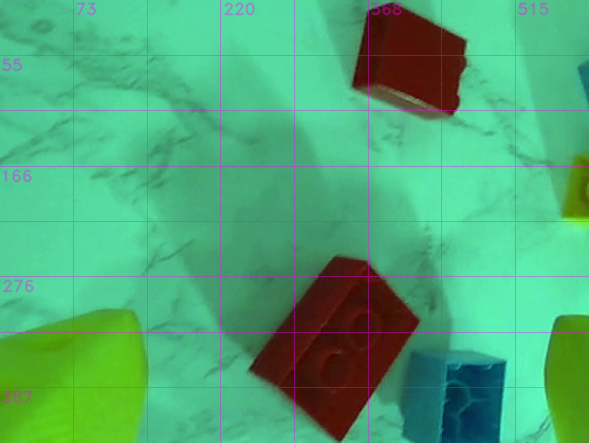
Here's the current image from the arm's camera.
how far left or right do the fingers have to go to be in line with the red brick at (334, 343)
0.004 meters to the left

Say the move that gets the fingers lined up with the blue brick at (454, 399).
0.040 meters to the right, 0.126 meters down

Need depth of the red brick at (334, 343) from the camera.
0.204 meters

